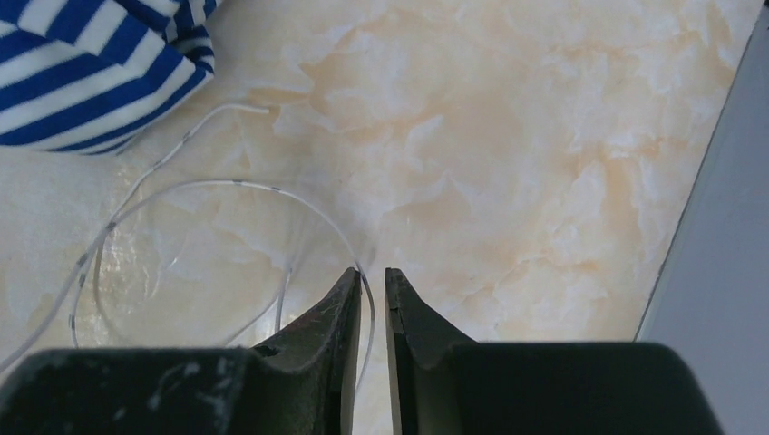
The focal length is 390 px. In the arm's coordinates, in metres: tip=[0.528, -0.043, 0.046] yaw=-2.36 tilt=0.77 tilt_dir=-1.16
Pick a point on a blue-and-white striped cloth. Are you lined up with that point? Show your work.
Blue-and-white striped cloth: at (108, 59)
Where the gripper would land if lowered vertically: (358, 260)
Error right in the image ≈ -0.075 m
Error up in the image ≈ 0.068 m
Image right, in the arm's axes = (cos(yaw), sin(yaw)) = (cos(-2.36), sin(-2.36)) = (-0.710, -0.704)
Image up, in the arm's axes = (-sin(yaw), cos(yaw)) = (0.704, -0.710)
Move = error right × image right + error up × image up = -0.075 × (-0.710, -0.704) + 0.068 × (0.704, -0.710) = (0.101, 0.005) m
Target = tip + move = (0.528, -0.043) + (0.101, 0.005) = (0.629, -0.038) m
Length of the move = √(0.101² + 0.005²) = 0.101 m
Lined up (within 0.02 m)? 0.101 ≥ 0.02, so no
